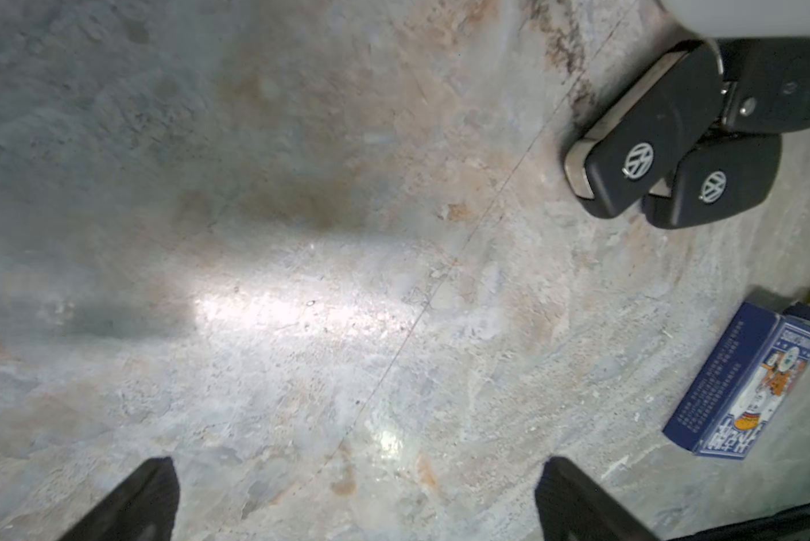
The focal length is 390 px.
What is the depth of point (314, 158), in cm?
12.0
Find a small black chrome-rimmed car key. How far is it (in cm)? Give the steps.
Location: (634, 145)
Endpoints: (620, 97), (681, 157)
Size in the image = √((681 − 620)² + (157 − 97)²) = 86 px
Physical size ≈ 3.2 cm
Distance = focal length × physical size ÷ size in the image = 390 × 3.2 ÷ 86 = 14.5 cm
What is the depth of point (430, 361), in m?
0.164
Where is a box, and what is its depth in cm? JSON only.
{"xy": [768, 346], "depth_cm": 21.2}
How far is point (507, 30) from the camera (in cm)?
12.6
